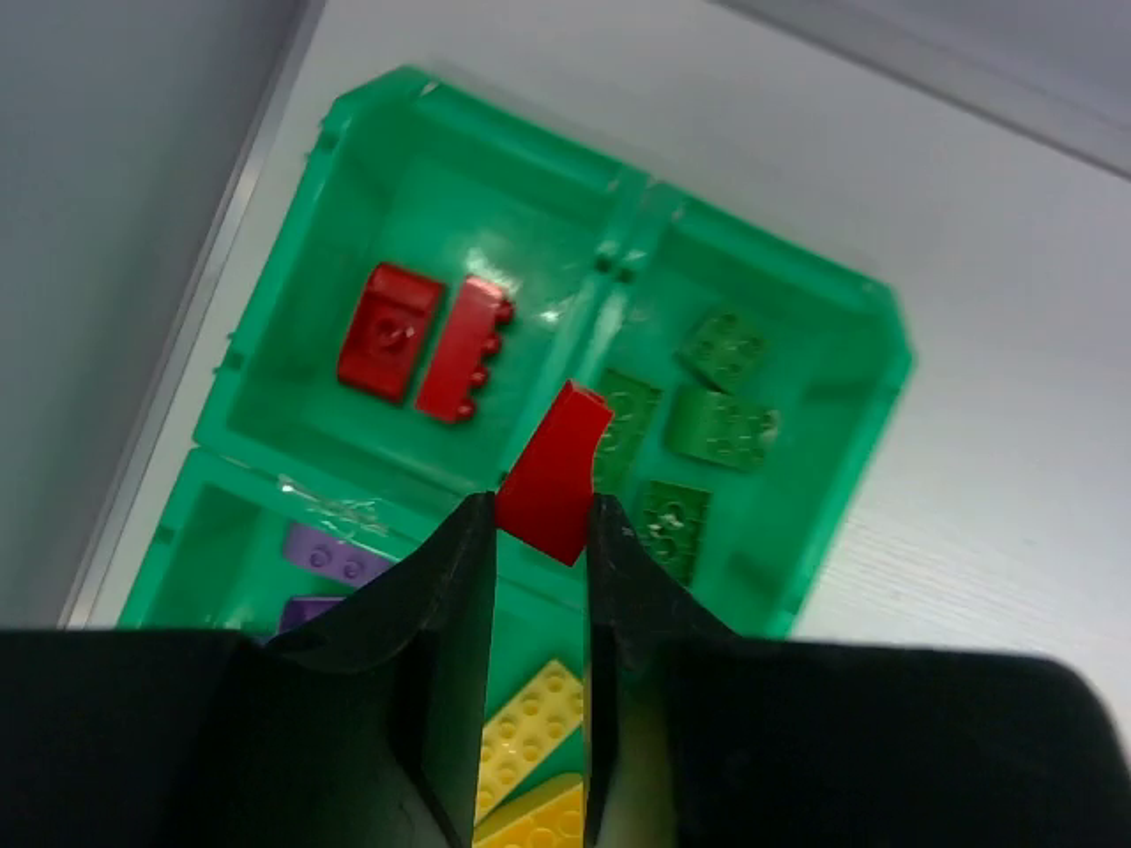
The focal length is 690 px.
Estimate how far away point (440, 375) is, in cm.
30.6
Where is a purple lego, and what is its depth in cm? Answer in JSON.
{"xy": [315, 552], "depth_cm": 31.3}
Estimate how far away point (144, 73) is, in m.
0.291
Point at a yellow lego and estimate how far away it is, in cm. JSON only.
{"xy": [539, 716], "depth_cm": 32.9}
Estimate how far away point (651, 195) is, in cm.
28.9
